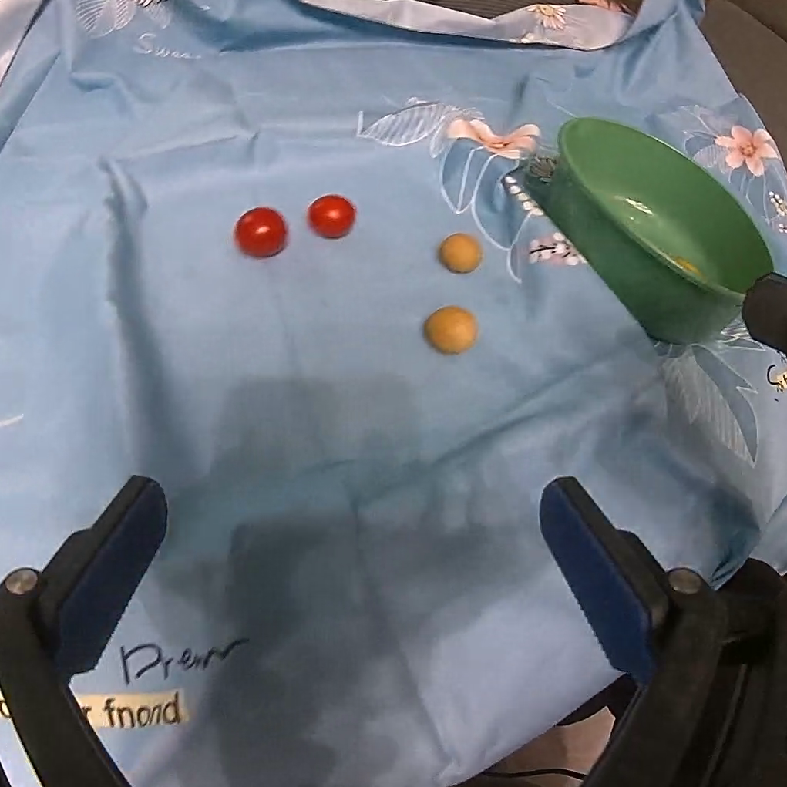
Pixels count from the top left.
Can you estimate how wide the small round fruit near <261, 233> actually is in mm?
32 mm.
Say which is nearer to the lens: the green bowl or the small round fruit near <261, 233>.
The small round fruit.
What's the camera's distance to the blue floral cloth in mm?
229 mm.
